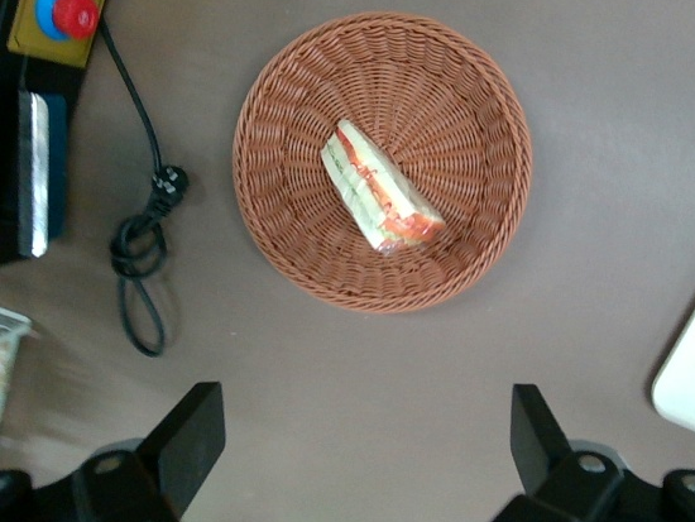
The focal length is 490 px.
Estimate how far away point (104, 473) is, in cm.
10.1
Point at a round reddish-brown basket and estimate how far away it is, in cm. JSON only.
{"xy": [284, 257], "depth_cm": 50.6}
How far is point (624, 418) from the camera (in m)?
0.573
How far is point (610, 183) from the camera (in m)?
0.528
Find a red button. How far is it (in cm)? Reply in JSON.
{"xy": [63, 12], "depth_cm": 44.3}
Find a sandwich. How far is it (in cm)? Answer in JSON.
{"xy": [380, 188], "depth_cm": 43.2}
